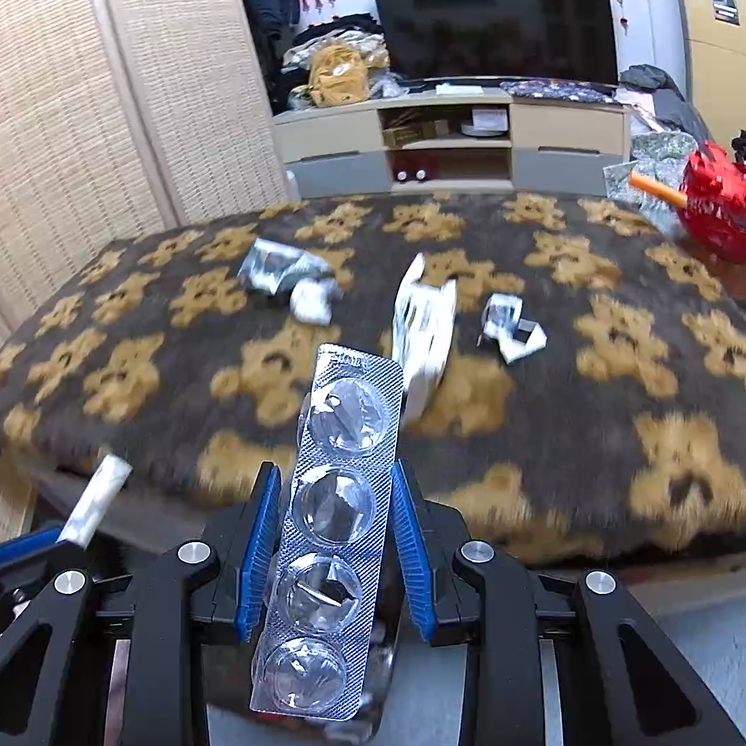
Prompt: A speaker who always confuses left and right asks for 'the left one' of the silver blister pack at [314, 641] and the small torn wrapper at [518, 338] in this picture. Which do they actually want, the small torn wrapper at [518, 338] or the silver blister pack? Return JSON.
Response: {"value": "the small torn wrapper"}

Prompt: Would a robot that believes the silver blister pack is further left than the small torn wrapper at [518, 338] in this view be mistaken? Return JSON.
Response: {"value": "no"}

Prompt: In a depth map coloured red for near and blue for far, would the foil wrapper at [424, 316] be bluer than the silver blister pack? Return JSON.
Response: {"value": "yes"}

Prompt: Sorting objects by depth in ascending order, with depth measured from the camera, which comes first, the small torn wrapper at [518, 338] or the silver blister pack? Return JSON.
Response: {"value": "the silver blister pack"}

